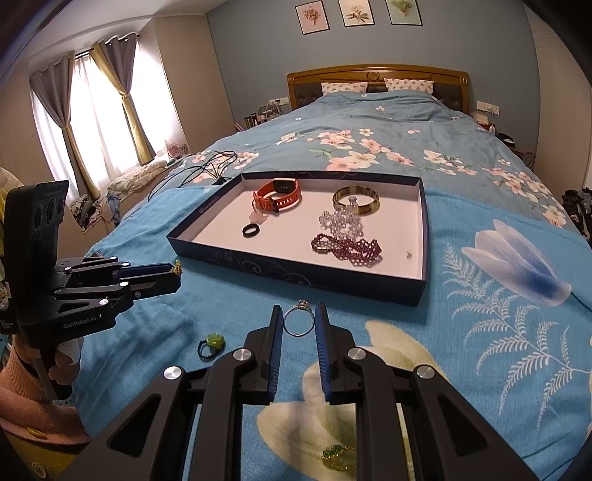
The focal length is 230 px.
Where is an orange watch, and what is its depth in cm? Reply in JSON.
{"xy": [278, 186], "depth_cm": 33.9}
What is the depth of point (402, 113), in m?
1.184
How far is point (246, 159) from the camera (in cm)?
89.8
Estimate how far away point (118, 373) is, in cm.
15.5
